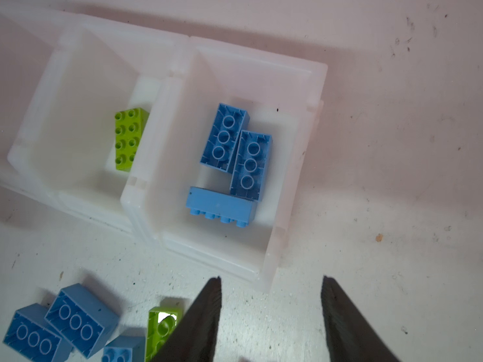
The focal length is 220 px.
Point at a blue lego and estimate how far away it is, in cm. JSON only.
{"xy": [79, 316], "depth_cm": 22.2}
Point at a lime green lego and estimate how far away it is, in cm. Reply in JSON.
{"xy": [131, 119], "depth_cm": 24.8}
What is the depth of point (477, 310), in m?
0.196
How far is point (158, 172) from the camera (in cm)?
17.7
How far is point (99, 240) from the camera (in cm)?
25.5
